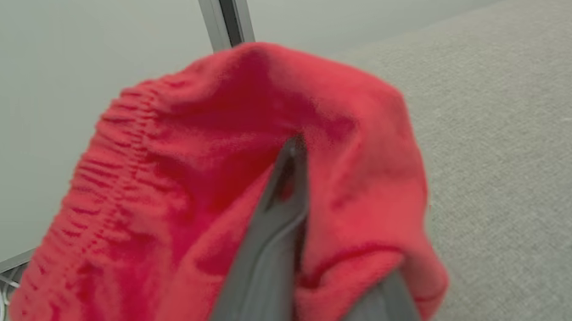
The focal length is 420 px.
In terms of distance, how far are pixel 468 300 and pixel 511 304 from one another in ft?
0.059

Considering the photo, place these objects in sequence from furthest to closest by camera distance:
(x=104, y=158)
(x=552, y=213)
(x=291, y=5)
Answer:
(x=291, y=5) > (x=552, y=213) > (x=104, y=158)

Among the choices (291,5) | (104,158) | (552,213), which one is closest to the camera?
(104,158)

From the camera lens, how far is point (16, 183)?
65.4 cm

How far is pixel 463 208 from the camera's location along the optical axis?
0.226 meters

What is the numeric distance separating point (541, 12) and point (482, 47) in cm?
9.3

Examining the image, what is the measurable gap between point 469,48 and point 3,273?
847 millimetres

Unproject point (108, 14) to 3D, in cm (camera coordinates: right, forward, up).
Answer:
(-25.0, 58.8, 20.6)

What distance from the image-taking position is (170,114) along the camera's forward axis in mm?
99

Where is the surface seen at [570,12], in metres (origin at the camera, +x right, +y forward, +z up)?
(0.274, 0.367, 0.142)

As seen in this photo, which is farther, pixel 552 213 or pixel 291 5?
pixel 291 5

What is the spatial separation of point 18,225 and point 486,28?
726 millimetres

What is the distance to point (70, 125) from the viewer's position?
2.112ft

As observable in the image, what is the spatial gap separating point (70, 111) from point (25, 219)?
7.75 inches

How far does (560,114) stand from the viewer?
26.0 centimetres

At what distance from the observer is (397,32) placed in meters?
0.805

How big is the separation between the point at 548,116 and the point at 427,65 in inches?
4.65

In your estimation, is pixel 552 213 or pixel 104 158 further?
pixel 552 213

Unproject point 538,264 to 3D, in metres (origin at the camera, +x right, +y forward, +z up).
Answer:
(0.119, 0.191, -0.050)

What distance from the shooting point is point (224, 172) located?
10.0 cm

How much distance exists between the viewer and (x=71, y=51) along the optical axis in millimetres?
592

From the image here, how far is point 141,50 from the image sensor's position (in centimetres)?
63.0
